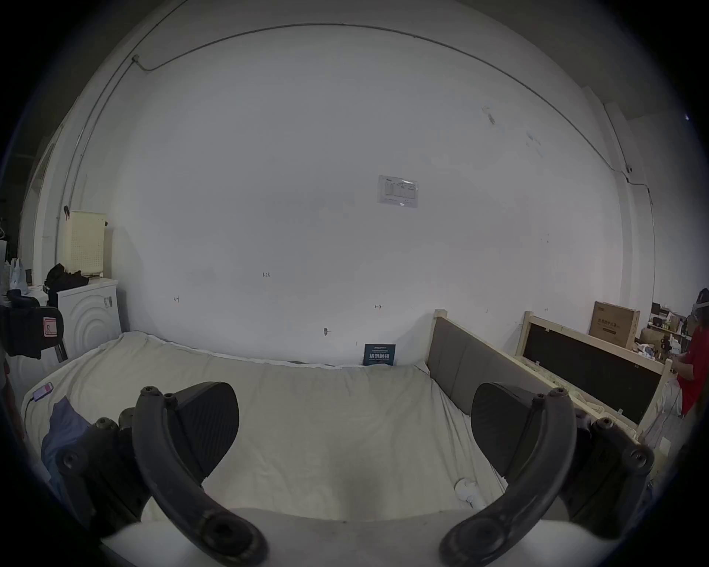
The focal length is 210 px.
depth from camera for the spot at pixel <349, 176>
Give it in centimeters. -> Depth: 102.6 centimeters.
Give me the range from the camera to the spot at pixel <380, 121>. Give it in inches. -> It's about 39.1 inches away.
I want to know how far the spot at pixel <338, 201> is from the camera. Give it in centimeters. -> 103.8 centimeters or so.
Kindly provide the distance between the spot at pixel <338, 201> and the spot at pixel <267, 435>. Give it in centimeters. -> Approximately 106.4 centimeters.
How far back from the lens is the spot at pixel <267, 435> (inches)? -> Estimated at 20.3 inches.
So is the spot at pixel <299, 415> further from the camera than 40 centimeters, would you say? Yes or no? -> Yes
